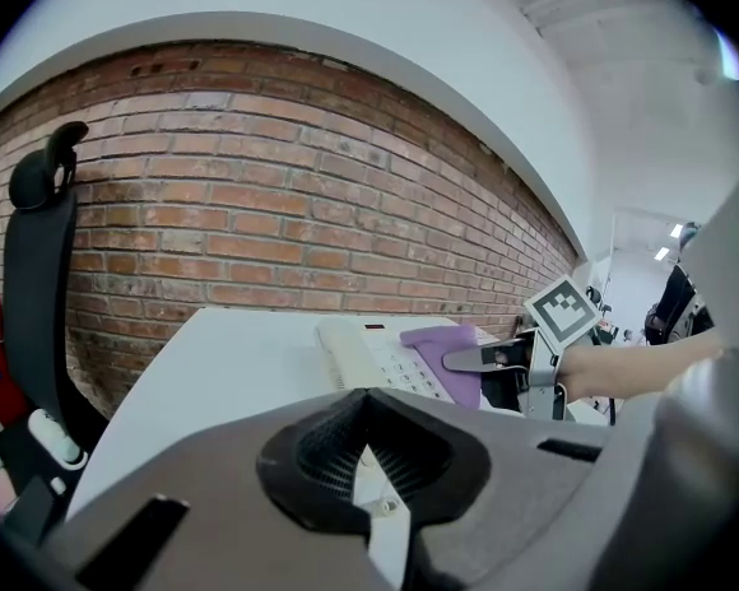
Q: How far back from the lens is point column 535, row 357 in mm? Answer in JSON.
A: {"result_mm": 157}
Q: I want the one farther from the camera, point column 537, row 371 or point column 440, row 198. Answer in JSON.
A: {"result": "point column 440, row 198"}
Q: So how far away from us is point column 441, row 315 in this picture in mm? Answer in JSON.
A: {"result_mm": 744}
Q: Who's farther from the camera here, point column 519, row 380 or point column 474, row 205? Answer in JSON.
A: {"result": "point column 474, row 205"}
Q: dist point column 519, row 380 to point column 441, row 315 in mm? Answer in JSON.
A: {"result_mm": 570}
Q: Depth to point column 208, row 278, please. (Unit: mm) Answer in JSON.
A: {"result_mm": 382}
